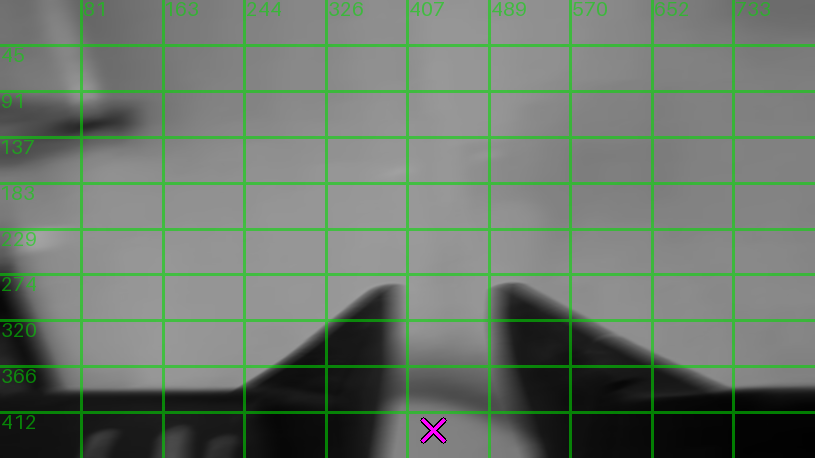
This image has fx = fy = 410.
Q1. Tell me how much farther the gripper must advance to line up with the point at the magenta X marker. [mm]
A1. 113 mm

